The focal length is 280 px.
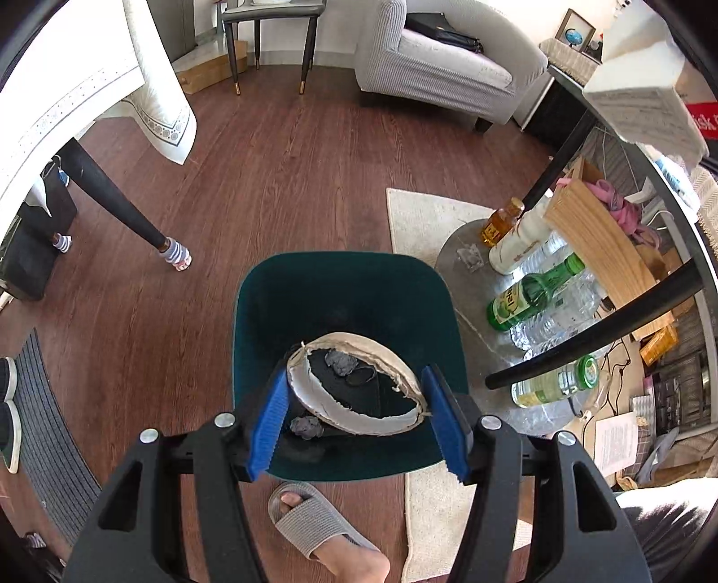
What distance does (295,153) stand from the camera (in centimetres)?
75.4

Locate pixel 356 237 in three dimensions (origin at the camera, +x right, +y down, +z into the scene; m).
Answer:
(-0.001, -0.142, 0.649)

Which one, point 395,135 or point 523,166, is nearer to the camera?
point 395,135

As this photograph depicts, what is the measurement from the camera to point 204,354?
0.48 metres

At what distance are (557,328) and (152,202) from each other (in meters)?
1.00

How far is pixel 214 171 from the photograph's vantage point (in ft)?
2.23

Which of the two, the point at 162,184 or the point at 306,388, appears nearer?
the point at 306,388

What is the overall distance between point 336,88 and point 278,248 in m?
0.95

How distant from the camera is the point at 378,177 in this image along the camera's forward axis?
2.473 feet

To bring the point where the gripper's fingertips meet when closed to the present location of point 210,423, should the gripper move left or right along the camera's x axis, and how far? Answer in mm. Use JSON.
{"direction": "left", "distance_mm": 45}

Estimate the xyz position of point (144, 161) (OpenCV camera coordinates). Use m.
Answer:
(-0.751, -0.481, 0.672)

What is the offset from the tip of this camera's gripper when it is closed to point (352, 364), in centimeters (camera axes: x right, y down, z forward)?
(-0.7, 8.9, 36.5)

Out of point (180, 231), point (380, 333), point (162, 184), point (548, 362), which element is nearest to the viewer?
point (548, 362)

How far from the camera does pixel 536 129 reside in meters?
1.16

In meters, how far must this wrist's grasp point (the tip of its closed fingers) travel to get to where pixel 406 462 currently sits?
0.16

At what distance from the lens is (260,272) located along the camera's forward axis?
27.1 cm

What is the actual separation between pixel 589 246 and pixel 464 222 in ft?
1.67

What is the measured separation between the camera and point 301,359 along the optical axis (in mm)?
115

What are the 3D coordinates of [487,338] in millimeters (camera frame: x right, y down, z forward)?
(230, 72, 444)

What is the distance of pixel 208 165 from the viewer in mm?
690

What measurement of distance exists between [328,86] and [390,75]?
1.328 ft

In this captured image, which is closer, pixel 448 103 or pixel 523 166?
pixel 448 103

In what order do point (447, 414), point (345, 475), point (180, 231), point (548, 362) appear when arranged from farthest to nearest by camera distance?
point (180, 231)
point (548, 362)
point (345, 475)
point (447, 414)

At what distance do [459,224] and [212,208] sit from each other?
679mm

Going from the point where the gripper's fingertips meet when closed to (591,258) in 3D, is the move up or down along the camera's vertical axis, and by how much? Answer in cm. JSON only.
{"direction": "up", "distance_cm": 8.4}

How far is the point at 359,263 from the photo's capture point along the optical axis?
0.997ft

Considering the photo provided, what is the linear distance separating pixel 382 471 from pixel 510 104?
1.29 metres
